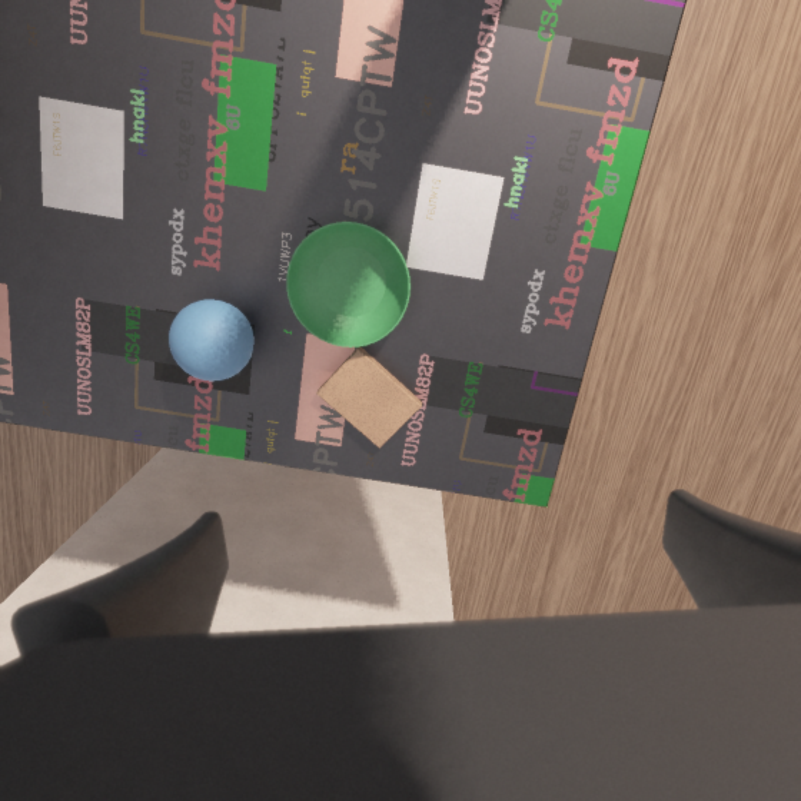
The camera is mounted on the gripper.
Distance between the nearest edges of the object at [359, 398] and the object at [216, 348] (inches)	2.2 inches
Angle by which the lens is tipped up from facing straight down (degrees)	19 deg
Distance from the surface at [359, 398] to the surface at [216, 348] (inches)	4.3 inches
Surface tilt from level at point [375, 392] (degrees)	0 deg
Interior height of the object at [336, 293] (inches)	0.9 inches
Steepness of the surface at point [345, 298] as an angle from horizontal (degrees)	0 deg
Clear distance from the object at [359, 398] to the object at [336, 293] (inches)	0.3 inches
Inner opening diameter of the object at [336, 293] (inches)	3.3 inches
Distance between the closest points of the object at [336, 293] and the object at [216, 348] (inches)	1.3 inches
